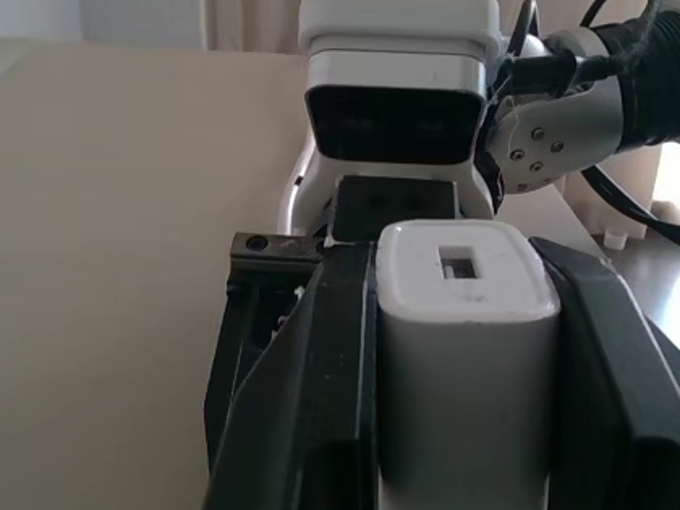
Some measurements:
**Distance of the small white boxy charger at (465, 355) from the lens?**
2.8 inches

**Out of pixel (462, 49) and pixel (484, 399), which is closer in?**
pixel (484, 399)

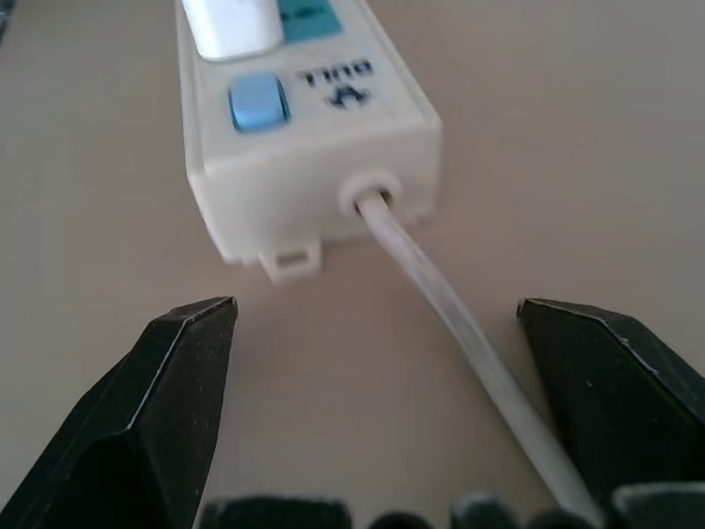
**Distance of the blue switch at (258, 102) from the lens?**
4.1 inches

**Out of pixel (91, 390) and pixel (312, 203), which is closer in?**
pixel (91, 390)

